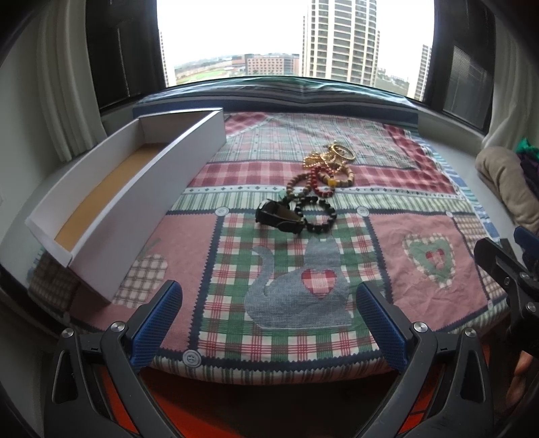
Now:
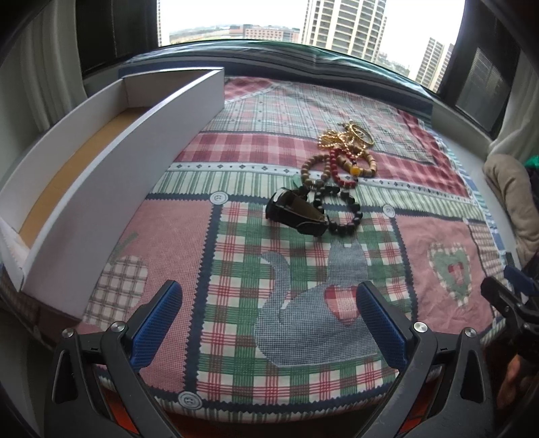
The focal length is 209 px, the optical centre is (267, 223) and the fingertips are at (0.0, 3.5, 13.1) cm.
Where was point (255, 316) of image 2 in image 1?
[245, 290]
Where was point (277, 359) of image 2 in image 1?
[261, 322]
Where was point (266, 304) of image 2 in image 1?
[254, 282]
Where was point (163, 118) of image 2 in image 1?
[177, 154]
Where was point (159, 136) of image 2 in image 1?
[175, 167]
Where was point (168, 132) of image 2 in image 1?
[181, 164]
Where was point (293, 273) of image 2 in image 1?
[276, 261]
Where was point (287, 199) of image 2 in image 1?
[273, 209]
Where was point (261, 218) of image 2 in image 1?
[253, 223]
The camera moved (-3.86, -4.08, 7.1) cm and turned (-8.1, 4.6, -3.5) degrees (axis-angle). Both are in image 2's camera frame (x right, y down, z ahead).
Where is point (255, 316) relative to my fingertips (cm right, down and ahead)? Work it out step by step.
In image 1: (245, 290)
Lens distortion: small
With the camera's turn undone = (245, 290) rotated by (8.1, -4.6, 3.5) degrees = (226, 257)
Disparity in y = 257 - 316 = -59 px
Pixels from centre = 257 - 223 = 34 px
Depth = (focal length × move down - pixels from centre × move ahead) / disparity = (209 × (-4.08) - 34 × 7.1) / (-59) = (-852.72 - 241.4) / (-59) = -1094.12 / (-59) = 18.5 cm
Right of the camera ≈ -1.2 cm
Down from the camera ≈ 8.9 cm
From the fingertips = (right, down, depth) - fingertips = (-1.2, 8.9, 18.5) - (0.0, 3.5, 13.1) = (-1.2, 5.4, 5.4) cm
Between the fingers? no
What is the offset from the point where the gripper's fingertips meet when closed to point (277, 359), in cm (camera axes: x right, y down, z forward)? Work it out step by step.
In image 1: (261, 322)
Lens distortion: too large to triangulate
Depth by eye ≈ 15.4 cm
Right of the camera ≈ 0.8 cm
Down from the camera ≈ 11.9 cm
From the fingertips = (right, down, depth) - fingertips = (0.8, 11.9, 15.4) - (0.0, 3.5, 13.1) = (0.8, 8.4, 2.3) cm
Between the fingers? no
